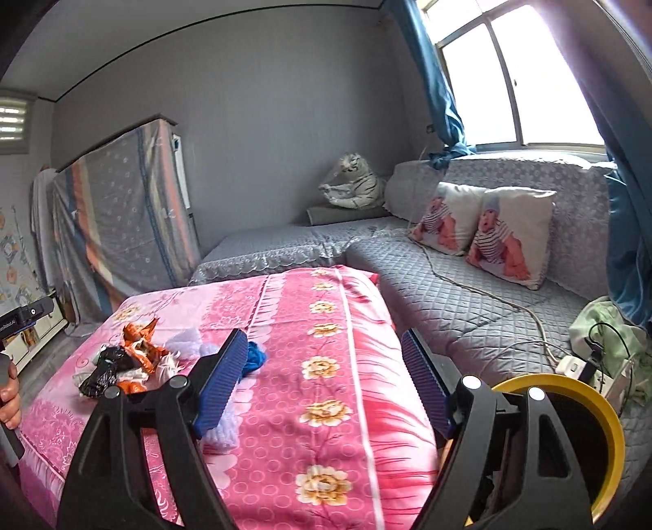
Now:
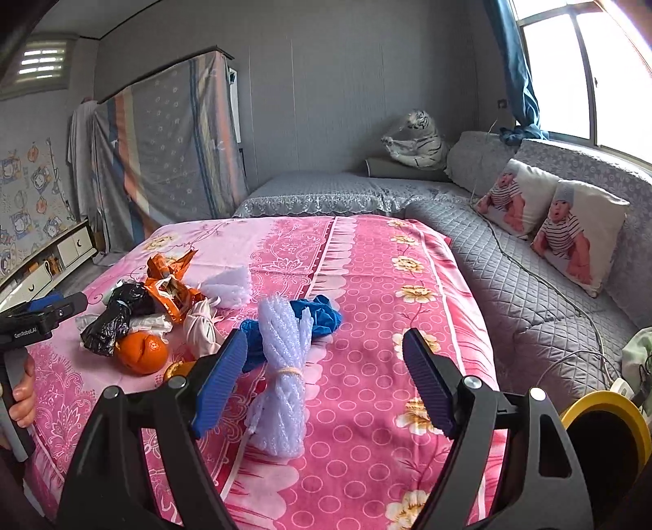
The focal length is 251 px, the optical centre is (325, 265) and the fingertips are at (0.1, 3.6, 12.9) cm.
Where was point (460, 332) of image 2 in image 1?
[361, 353]
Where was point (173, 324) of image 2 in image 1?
[148, 374]
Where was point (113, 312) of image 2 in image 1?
[103, 368]
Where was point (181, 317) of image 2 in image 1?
[154, 369]
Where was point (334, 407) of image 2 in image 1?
[259, 414]
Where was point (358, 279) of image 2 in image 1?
[281, 325]
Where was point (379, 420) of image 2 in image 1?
[287, 419]
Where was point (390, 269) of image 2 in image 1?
[307, 313]
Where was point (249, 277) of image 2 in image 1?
[200, 335]
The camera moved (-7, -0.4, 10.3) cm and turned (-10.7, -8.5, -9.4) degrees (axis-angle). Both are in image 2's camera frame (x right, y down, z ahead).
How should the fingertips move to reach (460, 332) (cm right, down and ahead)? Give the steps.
Same point in image 1: (361, 353)
Lens distortion: too large to triangulate
Depth by eye ≈ 25.3 cm
Right of the camera ≈ 15.6 cm
Down from the camera ≈ 7.8 cm
Offset = (right, down, depth) − fingertips = (15.6, 7.8, 25.3) − (0.1, 3.6, 12.9) = (15.5, 4.2, 12.4) cm
Would closing now pinch that exact spot? no
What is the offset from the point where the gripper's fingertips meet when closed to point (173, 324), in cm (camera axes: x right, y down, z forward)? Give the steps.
Same point in image 1: (148, 374)
Lens distortion: too large to triangulate
Depth by eye ≈ 27.2 cm
Right of the camera ≈ -19.5 cm
Down from the camera ≈ 7.6 cm
Offset = (right, down, depth) − fingertips = (-19.5, 7.6, 27.2) − (0.1, 3.6, 12.9) = (-19.6, 4.0, 14.3) cm
Would closing now pinch that exact spot? no
